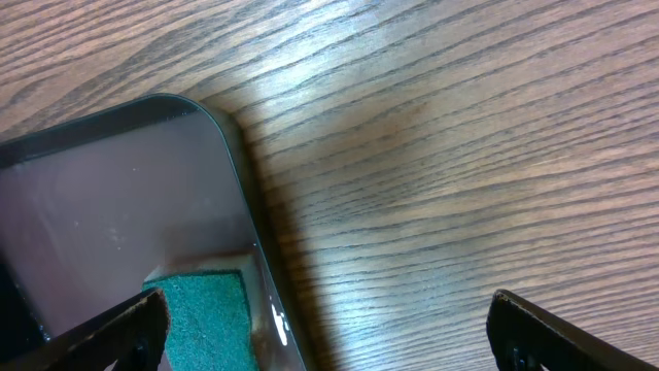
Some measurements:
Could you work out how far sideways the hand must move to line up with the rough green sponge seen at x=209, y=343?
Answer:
About 6.3 cm to the left, I think.
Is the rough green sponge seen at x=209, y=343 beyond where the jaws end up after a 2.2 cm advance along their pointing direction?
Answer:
yes
